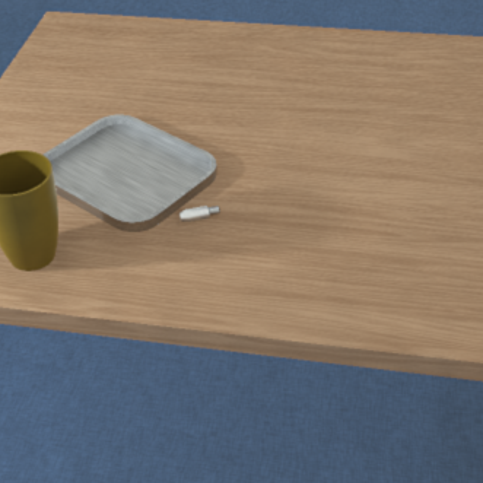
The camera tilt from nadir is 48 deg.
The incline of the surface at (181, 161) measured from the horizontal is 1 deg.
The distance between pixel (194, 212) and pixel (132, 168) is 127mm.
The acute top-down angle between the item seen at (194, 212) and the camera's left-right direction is 16 deg.
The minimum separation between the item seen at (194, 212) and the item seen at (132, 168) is 13mm.
